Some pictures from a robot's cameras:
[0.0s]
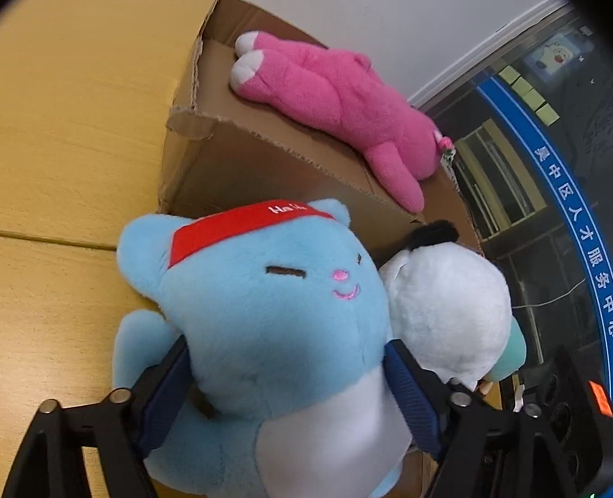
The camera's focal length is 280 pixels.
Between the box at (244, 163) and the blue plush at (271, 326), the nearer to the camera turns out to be the blue plush.
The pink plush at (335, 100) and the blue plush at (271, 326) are 28.4 cm apart.
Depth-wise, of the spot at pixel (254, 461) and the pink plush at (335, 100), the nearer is the spot at pixel (254, 461).
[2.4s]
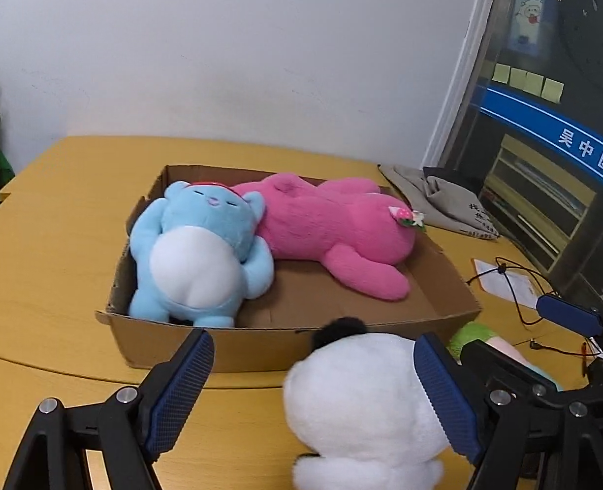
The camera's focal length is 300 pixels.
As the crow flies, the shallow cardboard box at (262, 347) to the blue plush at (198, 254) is 11.1 cm.
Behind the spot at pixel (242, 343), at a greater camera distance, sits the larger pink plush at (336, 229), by 16.5 cm.
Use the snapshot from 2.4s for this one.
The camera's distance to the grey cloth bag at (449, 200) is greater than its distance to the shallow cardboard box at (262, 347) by 49.8 cm.
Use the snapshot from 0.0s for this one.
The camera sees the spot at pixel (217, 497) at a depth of 7.8 cm.
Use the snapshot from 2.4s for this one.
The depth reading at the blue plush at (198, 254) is 29.0 cm.
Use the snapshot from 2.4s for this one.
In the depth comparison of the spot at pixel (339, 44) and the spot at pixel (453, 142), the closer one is the spot at pixel (339, 44).
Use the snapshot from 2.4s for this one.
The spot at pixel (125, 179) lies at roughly 57.6 cm from the camera.
